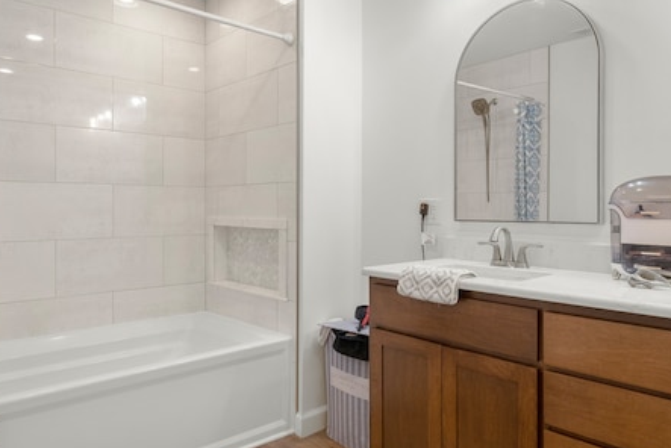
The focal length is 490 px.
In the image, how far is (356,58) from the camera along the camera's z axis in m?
2.88

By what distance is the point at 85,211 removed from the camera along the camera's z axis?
2746 millimetres

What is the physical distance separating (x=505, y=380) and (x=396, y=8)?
2.00 metres

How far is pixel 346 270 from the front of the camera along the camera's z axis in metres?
2.86

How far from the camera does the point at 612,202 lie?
6.13 ft

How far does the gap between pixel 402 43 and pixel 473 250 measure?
3.86 ft

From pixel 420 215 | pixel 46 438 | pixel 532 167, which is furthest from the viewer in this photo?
pixel 420 215

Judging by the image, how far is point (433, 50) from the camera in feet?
8.34

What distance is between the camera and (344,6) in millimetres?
2824

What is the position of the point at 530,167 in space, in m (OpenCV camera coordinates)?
(0.84, -0.25, 2.21)

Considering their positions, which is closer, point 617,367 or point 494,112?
point 617,367

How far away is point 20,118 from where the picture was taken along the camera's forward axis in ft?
8.19

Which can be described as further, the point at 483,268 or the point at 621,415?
the point at 483,268

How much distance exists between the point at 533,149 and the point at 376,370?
117 centimetres

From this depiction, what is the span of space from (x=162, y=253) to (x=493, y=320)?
2152 mm

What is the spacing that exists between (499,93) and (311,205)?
1.07 meters

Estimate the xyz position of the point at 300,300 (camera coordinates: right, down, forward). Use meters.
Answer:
(-0.20, 0.42, 2.65)

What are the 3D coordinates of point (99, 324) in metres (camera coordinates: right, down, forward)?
(-1.41, 0.60, 2.80)

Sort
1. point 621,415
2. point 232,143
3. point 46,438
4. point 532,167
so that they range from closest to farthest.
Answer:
point 621,415 → point 46,438 → point 532,167 → point 232,143

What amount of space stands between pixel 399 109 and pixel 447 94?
299 millimetres

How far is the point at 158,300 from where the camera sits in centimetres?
306

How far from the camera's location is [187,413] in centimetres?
228

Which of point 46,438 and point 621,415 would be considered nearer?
point 621,415
